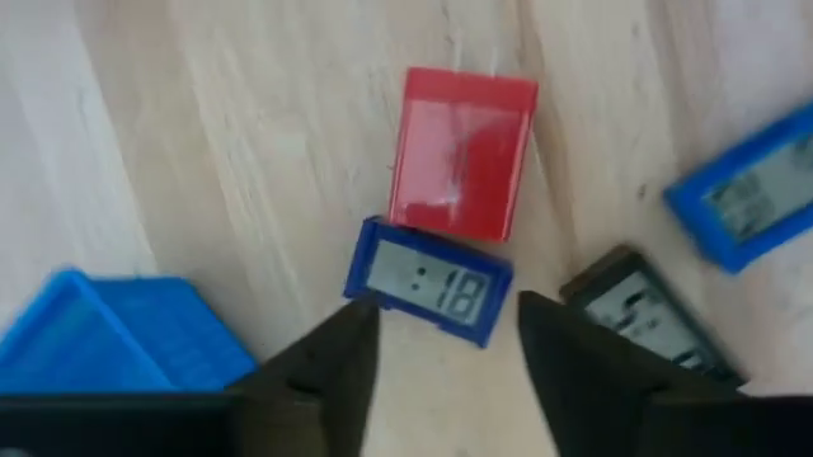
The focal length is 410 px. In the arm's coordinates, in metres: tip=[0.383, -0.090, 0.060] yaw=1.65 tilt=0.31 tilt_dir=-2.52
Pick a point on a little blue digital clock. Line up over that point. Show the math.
Little blue digital clock: at (436, 279)
Spot straight below the gripper: (457, 269)
Gap right in the image ≈ -0.008 m
Gap up in the image ≈ -0.004 m
Image right, in the arm's axes = (cos(yaw), sin(yaw)) = (cos(1.65), sin(1.65)) = (-0.079, 0.997)
Image up, in the arm's axes = (-sin(yaw), cos(yaw)) = (-0.997, -0.079)
Move = gap right · image right + gap up · image up = -0.008 · (-0.079, 0.997) + (-0.004) · (-0.997, -0.079) = (0.005, -0.008) m
Goal = tip + move = (0.383, -0.090) + (0.005, -0.008) = (0.388, -0.098) m
Distance to move = √(0.005² + (-0.008)²) = 0.009 m
Lined up before moving (within 0.02 m)? 0.009 < 0.02, so yes
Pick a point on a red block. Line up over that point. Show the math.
Red block: at (466, 114)
Spot straight below the gripper: (457, 269)
Gap right in the image ≈ 0.004 m
Gap up in the image ≈ 0.057 m
Image right, in the arm's axes = (cos(yaw), sin(yaw)) = (cos(1.65), sin(1.65)) = (-0.079, 0.997)
Image up, in the arm's axes = (-sin(yaw), cos(yaw)) = (-0.997, -0.079)
Move = gap right · image right + gap up · image up = 0.004 · (-0.079, 0.997) + 0.057 · (-0.997, -0.079) = (-0.057, -0.001) m
Goal = tip + move = (0.383, -0.090) + (-0.057, -0.001) = (0.326, -0.091) m
Distance to move = √((-0.057)² + (-0.001)²) = 0.057 m
Lined up before moving (within 0.02 m)? 0.057 ≥ 0.02, so no
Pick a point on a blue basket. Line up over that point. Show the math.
Blue basket: at (147, 343)
Spot straight below the gripper: (457, 269)
Gap right in the image ≈ -0.108 m
Gap up in the image ≈ -0.024 m
Image right, in the arm's axes = (cos(yaw), sin(yaw)) = (cos(1.65), sin(1.65)) = (-0.079, 0.997)
Image up, in the arm's axes = (-sin(yaw), cos(yaw)) = (-0.997, -0.079)
Move = gap right · image right + gap up · image up = -0.108 · (-0.079, 0.997) + (-0.024) · (-0.997, -0.079) = (0.032, -0.106) m
Goal = tip + move = (0.383, -0.090) + (0.032, -0.106) = (0.415, -0.196) m
Distance to move = √(0.032² + (-0.106)²) = 0.111 m
Lined up before moving (within 0.02 m)? 0.111 ≥ 0.02, so no
